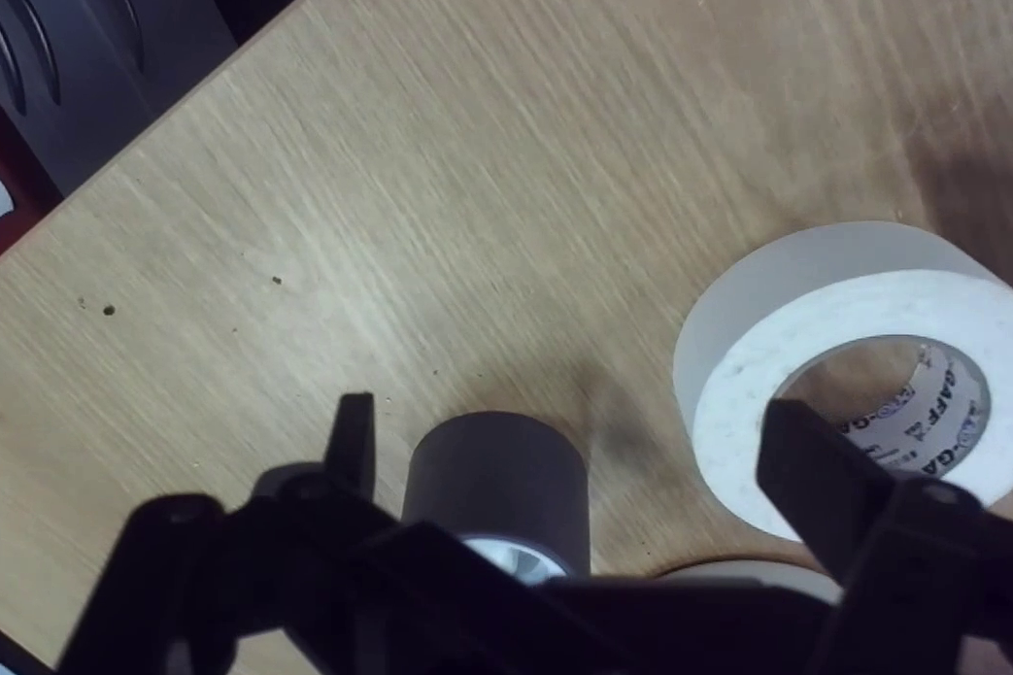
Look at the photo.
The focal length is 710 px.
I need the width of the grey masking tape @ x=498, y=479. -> 9.2 centimetres.
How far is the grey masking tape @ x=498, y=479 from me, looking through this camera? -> 33.2 centimetres.
